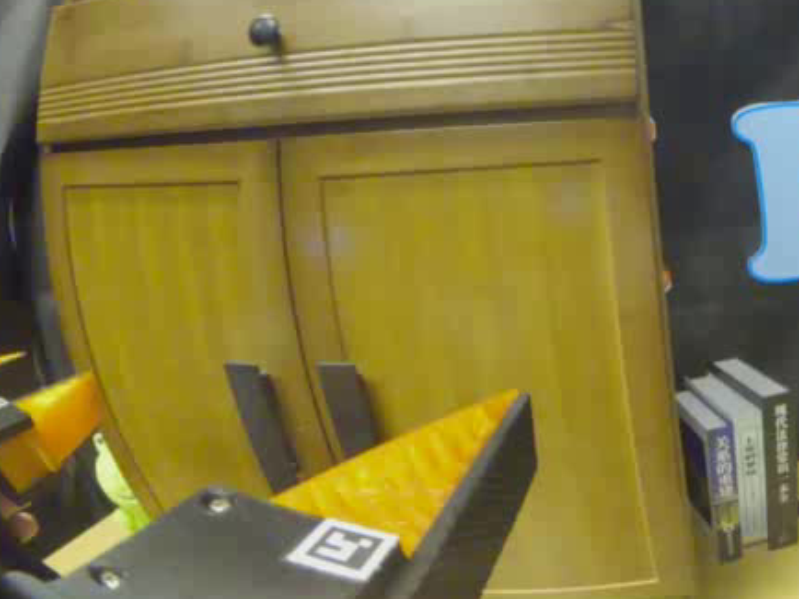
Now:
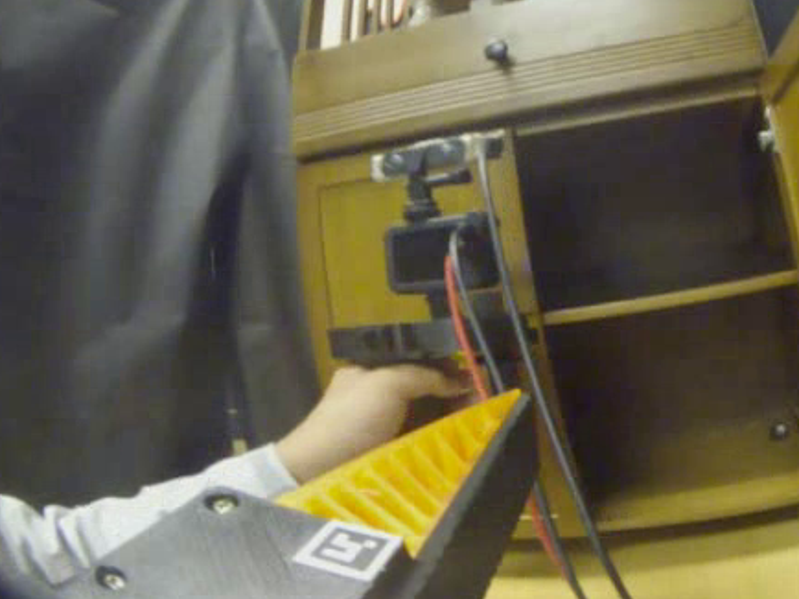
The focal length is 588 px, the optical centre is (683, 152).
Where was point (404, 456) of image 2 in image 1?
on the gripper
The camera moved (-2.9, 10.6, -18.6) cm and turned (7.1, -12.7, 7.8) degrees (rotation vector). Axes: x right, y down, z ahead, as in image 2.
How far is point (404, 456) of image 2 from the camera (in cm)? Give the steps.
In image 1: it moves with the camera, so can't triangulate
Depth by eye ≈ 10.6 cm
